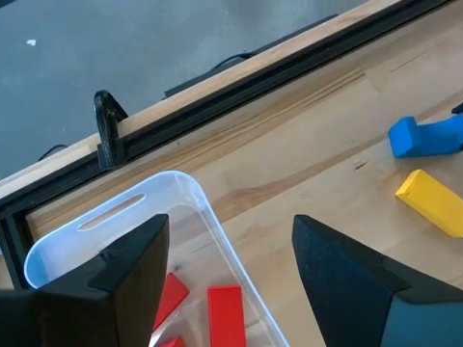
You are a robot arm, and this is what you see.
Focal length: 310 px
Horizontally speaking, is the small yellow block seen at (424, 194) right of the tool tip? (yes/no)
Yes
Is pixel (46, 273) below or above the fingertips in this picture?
Below
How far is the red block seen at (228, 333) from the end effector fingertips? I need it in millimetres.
185 millimetres
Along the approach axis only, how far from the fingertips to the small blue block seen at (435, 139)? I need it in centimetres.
18.3 centimetres
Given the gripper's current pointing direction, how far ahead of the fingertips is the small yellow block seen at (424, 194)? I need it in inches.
6.3 inches
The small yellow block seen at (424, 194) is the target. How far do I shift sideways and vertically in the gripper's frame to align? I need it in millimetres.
184 millimetres to the right, 54 millimetres down
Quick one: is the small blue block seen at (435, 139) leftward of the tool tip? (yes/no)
No
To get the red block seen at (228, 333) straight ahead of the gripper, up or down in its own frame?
Down
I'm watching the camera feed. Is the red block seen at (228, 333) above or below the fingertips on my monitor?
Below
